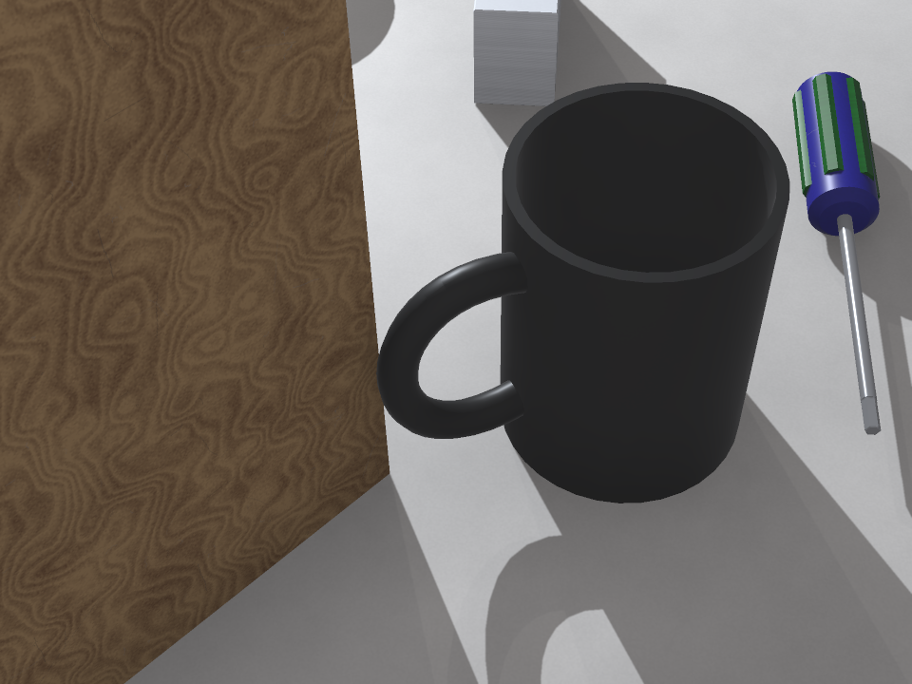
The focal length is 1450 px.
The camera is separated from the mug at x=601, y=335 by 33 centimeters.
Going straight from pixel x=755, y=262 to the mug at x=601, y=335 covers 4 centimeters.
In the comparison between pixel x=130, y=108 and the screwdriver at x=841, y=194, the closer to the camera is pixel x=130, y=108.
As the crow flies, pixel x=155, y=427 to the screwdriver at x=841, y=194 is 22 centimeters.
